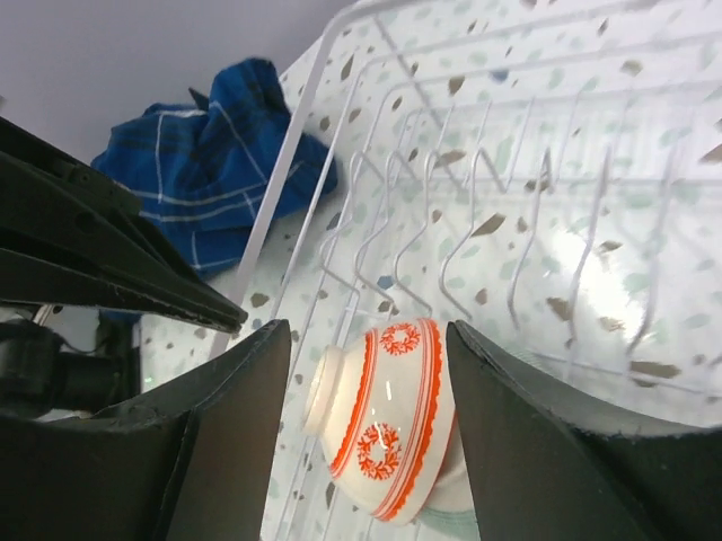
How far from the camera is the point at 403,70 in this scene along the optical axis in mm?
422

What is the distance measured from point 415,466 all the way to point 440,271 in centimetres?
15.9

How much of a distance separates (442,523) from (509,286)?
15.1 cm

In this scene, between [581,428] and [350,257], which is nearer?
[581,428]

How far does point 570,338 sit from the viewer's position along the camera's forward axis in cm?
26.4

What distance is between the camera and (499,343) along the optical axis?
288mm

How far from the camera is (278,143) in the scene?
0.370 metres

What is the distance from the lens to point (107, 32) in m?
0.479

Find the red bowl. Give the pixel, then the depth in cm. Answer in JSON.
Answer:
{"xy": [389, 434], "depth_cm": 20.0}

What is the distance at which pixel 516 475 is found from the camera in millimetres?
79

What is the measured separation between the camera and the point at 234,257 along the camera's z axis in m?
0.440

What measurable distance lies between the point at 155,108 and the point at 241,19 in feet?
0.496

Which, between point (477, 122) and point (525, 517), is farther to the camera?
point (477, 122)

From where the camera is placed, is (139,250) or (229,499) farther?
(139,250)

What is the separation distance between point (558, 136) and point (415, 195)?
0.115 metres

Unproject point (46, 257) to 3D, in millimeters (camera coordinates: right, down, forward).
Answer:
(-122, -8, 166)

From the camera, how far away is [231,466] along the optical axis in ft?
0.293

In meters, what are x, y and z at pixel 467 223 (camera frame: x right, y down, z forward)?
(0.072, -0.040, 0.330)
